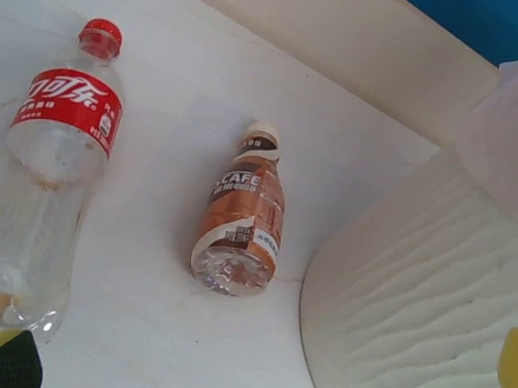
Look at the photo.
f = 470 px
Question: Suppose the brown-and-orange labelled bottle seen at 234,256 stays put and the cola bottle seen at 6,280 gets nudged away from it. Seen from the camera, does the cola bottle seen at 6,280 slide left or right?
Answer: left

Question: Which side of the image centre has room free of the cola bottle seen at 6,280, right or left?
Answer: right

